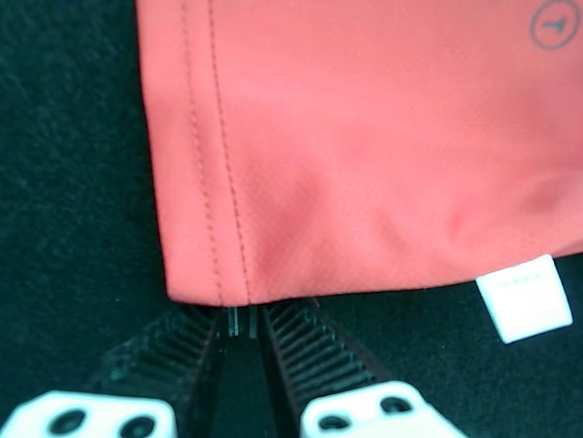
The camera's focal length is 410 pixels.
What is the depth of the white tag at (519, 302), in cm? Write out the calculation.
True span ≈ 2.3 cm
Edges: (489, 312), (563, 288)
Span in pixels = √((563 - 489)² + (312 - 288)²) = 78 px
Distance = focal length · true span / span in pixels = 410 · 2.3 / 78 = 12.1 cm
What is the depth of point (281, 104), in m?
0.105
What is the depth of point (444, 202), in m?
0.115
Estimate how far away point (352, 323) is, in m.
0.123
